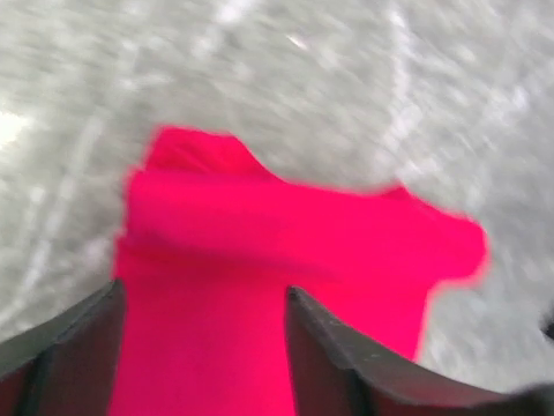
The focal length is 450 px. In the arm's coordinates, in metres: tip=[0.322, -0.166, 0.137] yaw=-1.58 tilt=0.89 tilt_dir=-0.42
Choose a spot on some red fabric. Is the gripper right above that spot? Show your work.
Red fabric: pixel (219, 232)
Where the gripper would land: (125, 256)
Offset right in the image ≈ 0.048 m
Offset up in the image ≈ 0.013 m
Image right, in the arm's axes = (cos(yaw), sin(yaw)) = (cos(-1.58), sin(-1.58)) = (-0.009, -1.000)
Image up, in the arm's axes = (-sin(yaw), cos(yaw)) = (1.000, -0.009)
Move = offset right × image right + offset up × image up = 0.048 × (-0.009, -1.000) + 0.013 × (1.000, -0.009) = (0.013, -0.048) m
Target = tip + move = (0.322, -0.166) + (0.013, -0.048) = (0.335, -0.214) m
Distance to move = √(0.013² + (-0.048)²) = 0.050 m
Lined up (within 0.02 m)? 0.050 ≥ 0.02, so no
